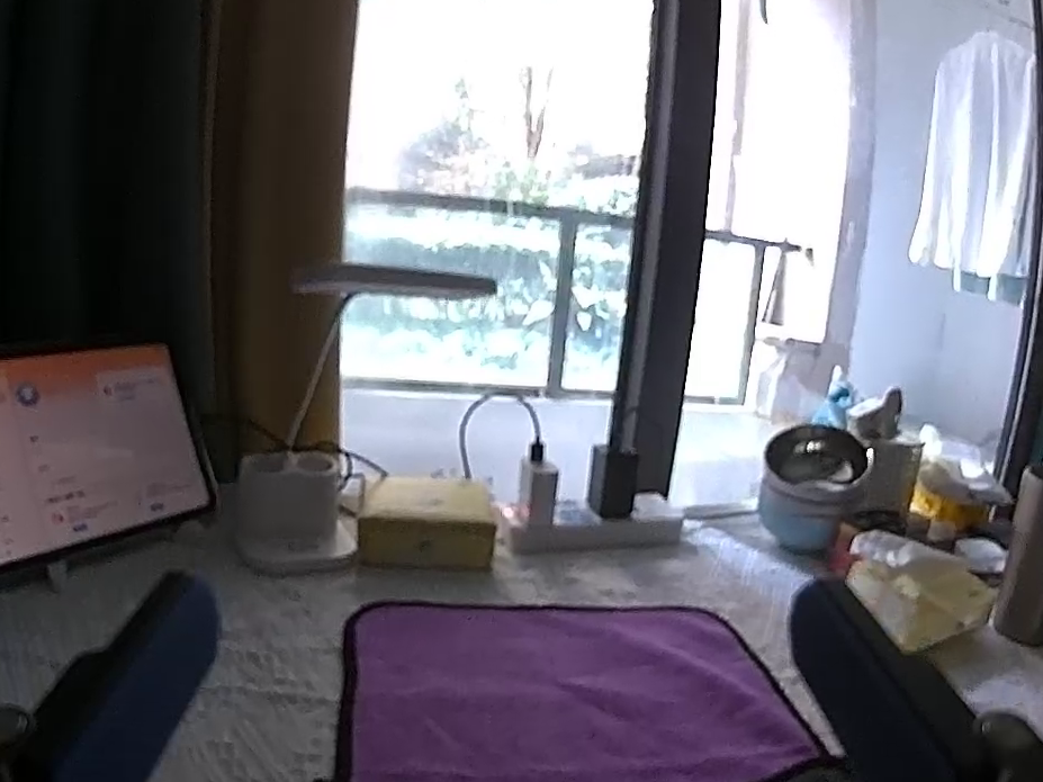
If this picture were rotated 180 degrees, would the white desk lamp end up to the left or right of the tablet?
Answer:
Left
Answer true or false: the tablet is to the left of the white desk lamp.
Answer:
True
